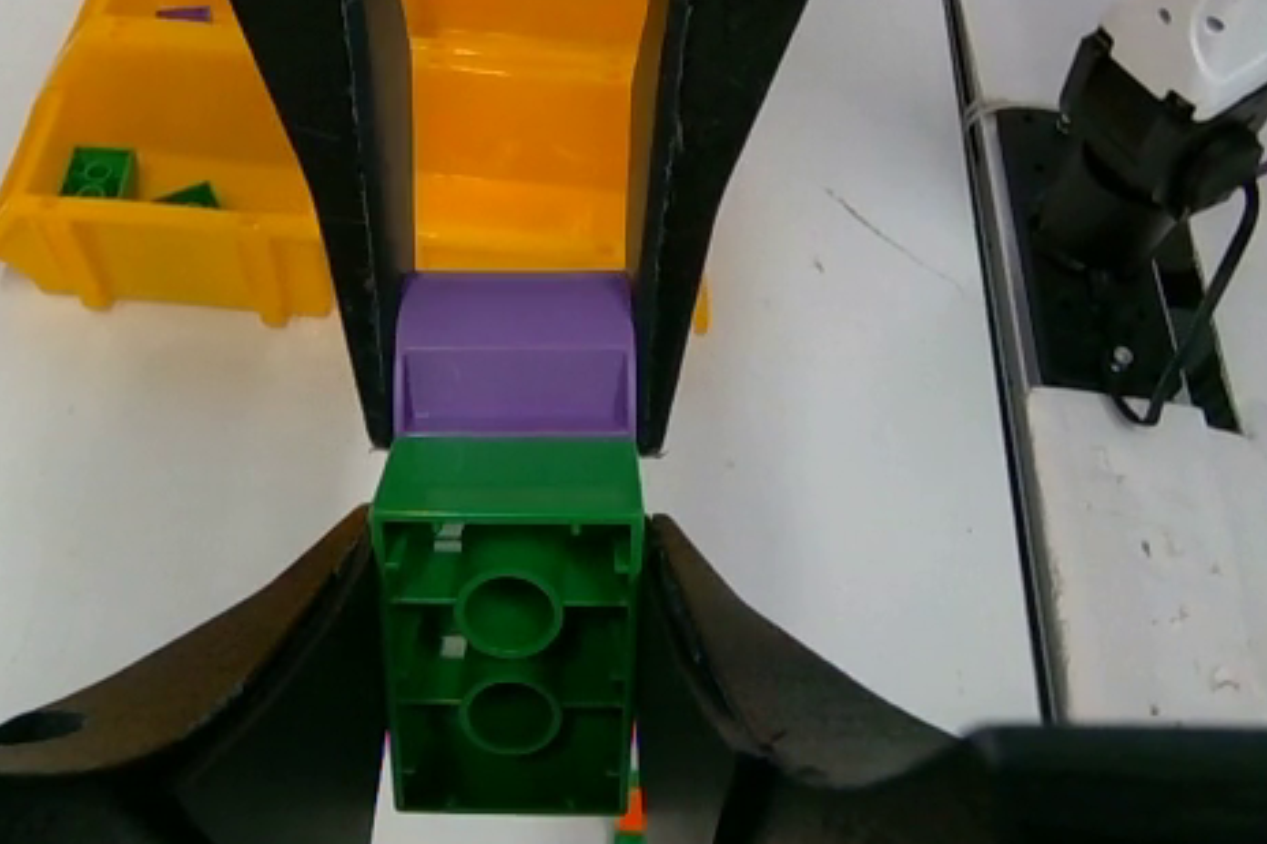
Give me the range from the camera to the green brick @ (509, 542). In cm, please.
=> around 12.8 cm
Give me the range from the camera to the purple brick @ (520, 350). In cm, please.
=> around 14.0 cm
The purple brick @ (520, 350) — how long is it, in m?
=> around 0.031 m
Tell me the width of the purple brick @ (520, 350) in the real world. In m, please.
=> around 0.022 m
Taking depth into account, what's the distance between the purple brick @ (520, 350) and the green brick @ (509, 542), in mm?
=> around 27 mm
